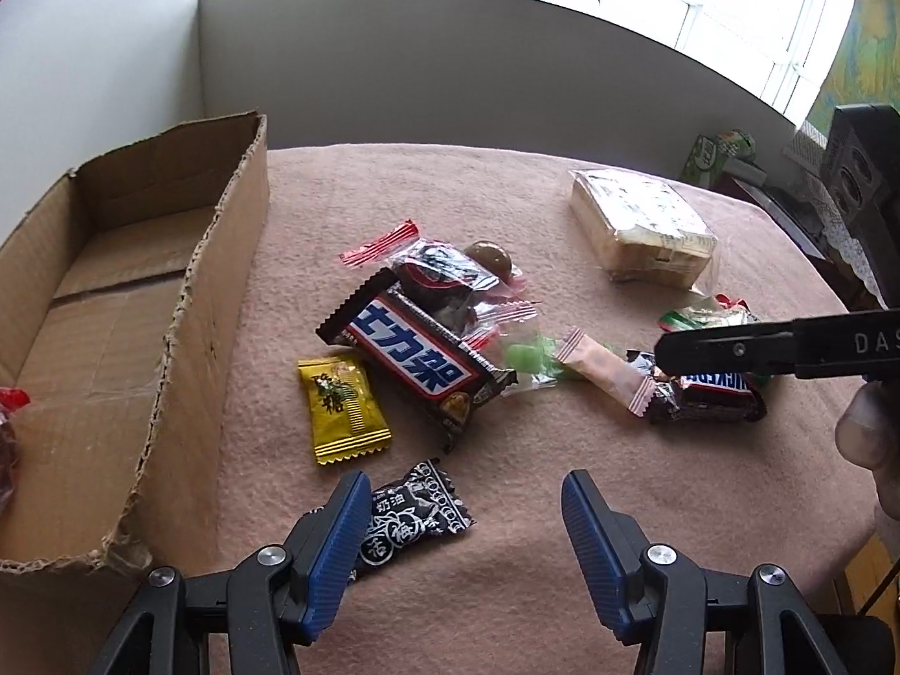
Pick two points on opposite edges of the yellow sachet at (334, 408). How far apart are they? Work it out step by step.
Actual size ≈ 2.4 cm
Endpoints: (311, 413), (376, 400)
Size in pixels = sqrt((376 - 311)^2 + (413 - 400)^2) = 66 px
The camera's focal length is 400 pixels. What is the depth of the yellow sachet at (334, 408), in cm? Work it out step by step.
Depth = focal length * actual size / size in pixels = 400 * 2.4 / 66 = 14.5 cm
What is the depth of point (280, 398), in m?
0.141
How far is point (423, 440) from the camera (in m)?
0.143
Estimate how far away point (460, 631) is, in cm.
10.4
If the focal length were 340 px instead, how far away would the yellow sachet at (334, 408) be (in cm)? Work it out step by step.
Depth = focal length * actual size / size in pixels = 340 * 2.4 / 66 = 12.4 cm
